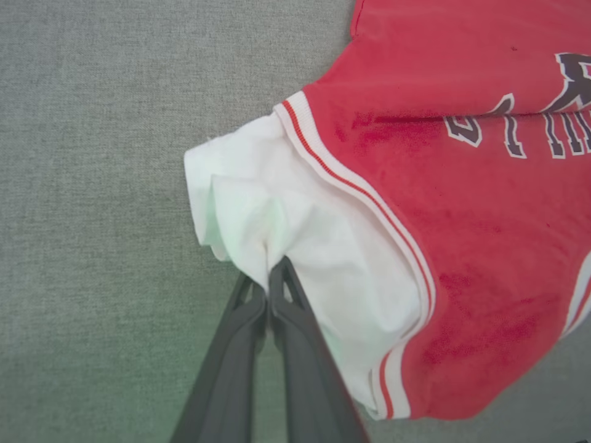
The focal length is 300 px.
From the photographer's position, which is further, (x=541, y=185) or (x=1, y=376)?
(x=541, y=185)

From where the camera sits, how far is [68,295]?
11.4 centimetres

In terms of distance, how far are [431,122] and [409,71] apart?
0.031 metres

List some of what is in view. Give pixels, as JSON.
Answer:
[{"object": "bunched white sleeve", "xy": [274, 216]}]

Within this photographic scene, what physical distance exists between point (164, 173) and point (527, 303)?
179 millimetres

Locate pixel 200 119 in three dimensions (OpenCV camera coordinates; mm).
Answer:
(-46, -50, 143)

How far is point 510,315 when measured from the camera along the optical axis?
0.471 feet

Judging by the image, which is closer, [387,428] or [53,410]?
[53,410]

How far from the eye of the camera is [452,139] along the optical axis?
0.169 metres

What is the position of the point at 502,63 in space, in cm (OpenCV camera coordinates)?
(12.6, -9.7, 18.5)

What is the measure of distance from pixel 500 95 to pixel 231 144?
151 millimetres

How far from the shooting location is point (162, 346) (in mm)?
119

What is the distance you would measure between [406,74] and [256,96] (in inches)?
3.28

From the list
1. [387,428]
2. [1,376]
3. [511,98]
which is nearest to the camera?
[1,376]

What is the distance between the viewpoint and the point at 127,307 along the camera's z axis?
118 mm

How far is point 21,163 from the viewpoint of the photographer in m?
0.120

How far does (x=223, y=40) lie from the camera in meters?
0.158

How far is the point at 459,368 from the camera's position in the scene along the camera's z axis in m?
0.132
